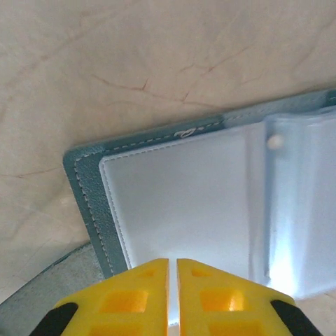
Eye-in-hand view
Is the target, the small stud at pixel x=274, y=140, left or right of where the fingers are? right
Quick one: depth of the card holder at pixel x=182, y=197? Answer in inches. Roughly is fine. Just the number. 4
Teleop check — nudging the hand 0.48 inches forward, would it still be short of the small stud at pixel x=274, y=140? Yes or no? yes
Which one, up or down in the camera frame, makes the tool point straight at the card holder at pixel x=182, y=197? up
